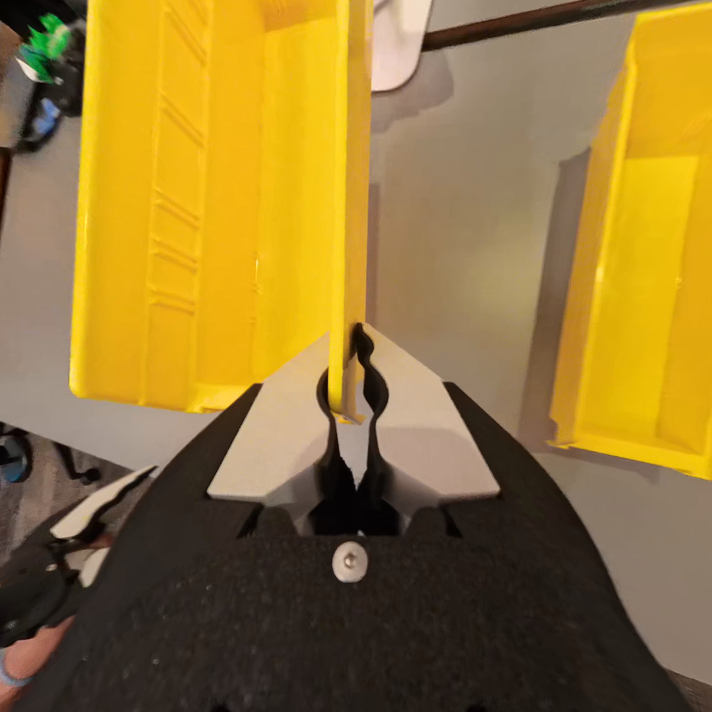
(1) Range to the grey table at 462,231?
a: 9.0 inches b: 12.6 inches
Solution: b
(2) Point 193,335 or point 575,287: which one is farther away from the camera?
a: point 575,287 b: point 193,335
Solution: a
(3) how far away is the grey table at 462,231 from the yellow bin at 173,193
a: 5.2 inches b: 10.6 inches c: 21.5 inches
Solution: b
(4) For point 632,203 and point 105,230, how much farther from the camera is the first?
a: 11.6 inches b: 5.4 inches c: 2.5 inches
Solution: b
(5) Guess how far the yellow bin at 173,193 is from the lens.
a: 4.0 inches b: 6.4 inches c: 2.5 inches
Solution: b
